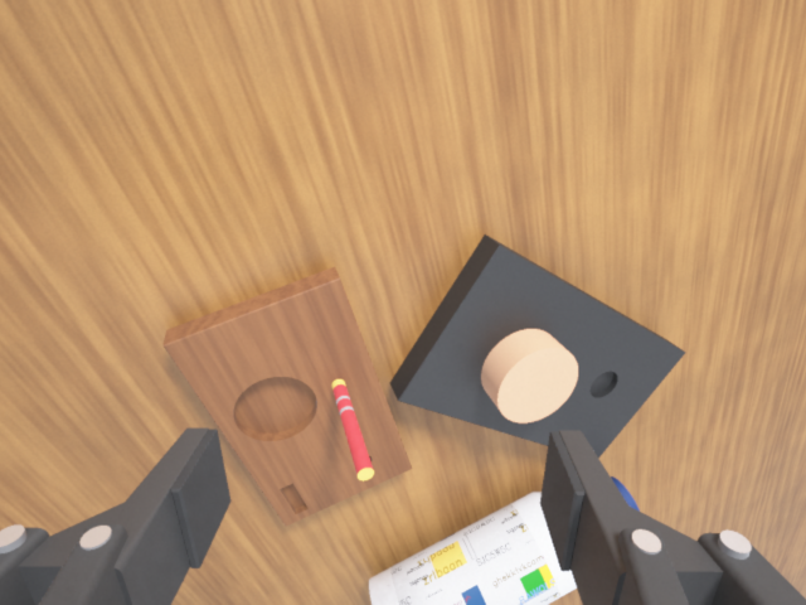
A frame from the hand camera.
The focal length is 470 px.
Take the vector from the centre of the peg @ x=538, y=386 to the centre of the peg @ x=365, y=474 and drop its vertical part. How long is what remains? About 0.093 metres
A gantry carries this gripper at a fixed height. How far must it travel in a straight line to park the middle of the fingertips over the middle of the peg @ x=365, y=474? About 0.043 metres
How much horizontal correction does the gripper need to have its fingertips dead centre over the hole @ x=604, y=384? About 0.171 metres
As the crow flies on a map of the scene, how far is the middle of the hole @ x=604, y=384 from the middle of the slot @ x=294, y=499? About 0.180 metres
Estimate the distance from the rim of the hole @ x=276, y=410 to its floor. About 0.006 metres
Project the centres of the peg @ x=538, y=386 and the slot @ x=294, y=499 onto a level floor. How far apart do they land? About 0.132 metres
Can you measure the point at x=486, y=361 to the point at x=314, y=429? About 0.088 metres
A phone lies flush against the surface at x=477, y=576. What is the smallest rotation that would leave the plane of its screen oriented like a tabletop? About 65 deg
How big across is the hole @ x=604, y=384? About 0.018 metres
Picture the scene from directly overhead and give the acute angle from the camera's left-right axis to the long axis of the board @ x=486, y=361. About 32 deg
